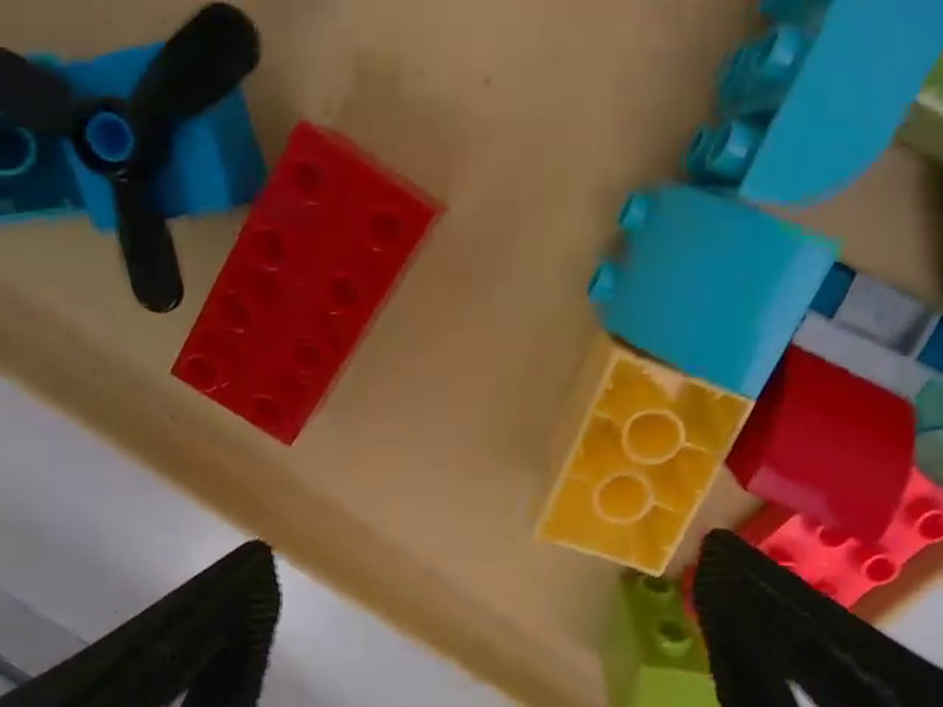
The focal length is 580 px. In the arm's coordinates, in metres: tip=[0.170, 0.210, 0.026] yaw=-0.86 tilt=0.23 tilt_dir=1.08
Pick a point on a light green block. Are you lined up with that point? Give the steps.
Light green block: pixel (657, 641)
Where the gripper would land: (506, 431)
Offset right in the picture ≈ 0.040 m
Offset up in the picture ≈ -0.050 m
Picture right, in the arm's axes = (cos(yaw), sin(yaw)) = (cos(-0.86), sin(-0.86)) = (0.652, -0.758)
Picture up, in the arm's axes = (-sin(yaw), cos(yaw)) = (0.758, 0.652)
Move = offset right × picture right + offset up × picture up = 0.040 × (0.652, -0.758) + (-0.050) × (0.758, 0.652) = (-0.012, -0.063) m
New position = tip + move = (0.170, 0.210) + (-0.012, -0.063) = (0.158, 0.147) m
Distance to move = √((-0.012)² + (-0.063)²) = 0.064 m
Lined up (within 0.02 m)? 0.064 ≥ 0.02, so no
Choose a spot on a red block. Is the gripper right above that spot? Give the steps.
Red block: pixel (307, 282)
Where the gripper would land: (506, 431)
Offset right in the picture ≈ -0.041 m
Offset up in the picture ≈ 0.043 m
Picture right, in the arm's axes = (cos(yaw), sin(yaw)) = (cos(-0.86), sin(-0.86)) = (0.652, -0.758)
Picture up, in the arm's axes = (-sin(yaw), cos(yaw)) = (0.758, 0.652)
Move = offset right × picture right + offset up × picture up = -0.041 × (0.652, -0.758) + 0.043 × (0.758, 0.652) = (0.006, 0.059) m
New position = tip + move = (0.170, 0.210) + (0.006, 0.059) = (0.176, 0.269) m
Distance to move = √(0.006² + 0.059²) = 0.059 m
Lined up (within 0.02 m)? 0.059 ≥ 0.02, so no
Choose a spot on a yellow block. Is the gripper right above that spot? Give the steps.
Yellow block: pixel (649, 454)
Where the gripper would land: (506, 431)
Offset right in the picture ≈ 0.034 m
Offset up in the picture ≈ 0.004 m
Picture right, in the arm's axes = (cos(yaw), sin(yaw)) = (cos(-0.86), sin(-0.86)) = (0.652, -0.758)
Picture up, in the arm's axes = (-sin(yaw), cos(yaw)) = (0.758, 0.652)
Move = offset right × picture right + offset up × picture up = 0.034 × (0.652, -0.758) + 0.004 × (0.758, 0.652) = (0.025, -0.023) m
New position = tip + move = (0.170, 0.210) + (0.025, -0.023) = (0.195, 0.187) m
Distance to move = √(0.025² + (-0.023)²) = 0.034 m
Lined up (within 0.02 m)? 0.034 ≥ 0.02, so no
